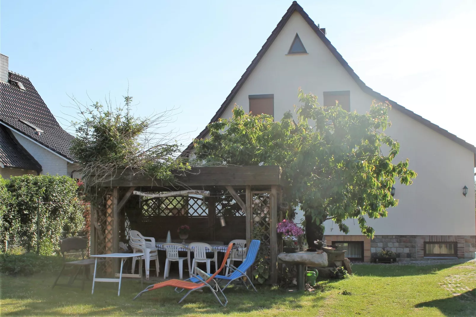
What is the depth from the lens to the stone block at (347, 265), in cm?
1001.6
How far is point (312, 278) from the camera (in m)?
8.281
